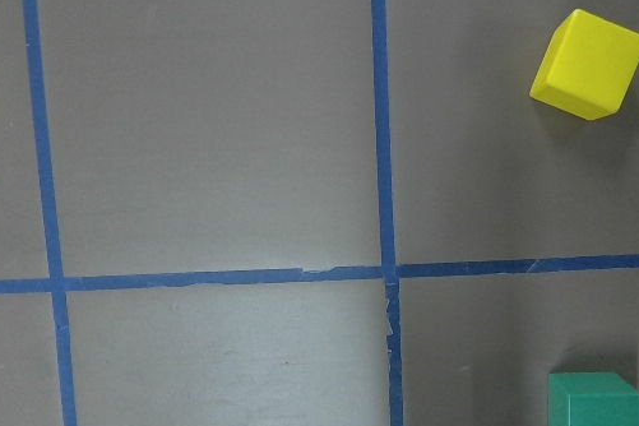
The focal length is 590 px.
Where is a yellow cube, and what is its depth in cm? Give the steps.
Pixel: (588, 63)
Edges: (569, 113), (607, 21)
Apparent size = sqrt((607 - 569)^2 + (113 - 21)^2) = 100 px
Physical size: about 6.2 cm
Distance from the camera = focal length * physical size / apparent size = 590 * 6.2 / 100 = 36.6 cm
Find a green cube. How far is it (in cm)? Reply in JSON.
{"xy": [593, 417], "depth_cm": 38.9}
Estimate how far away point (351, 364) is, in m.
0.43
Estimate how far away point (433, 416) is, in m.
0.44
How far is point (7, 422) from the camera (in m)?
0.44
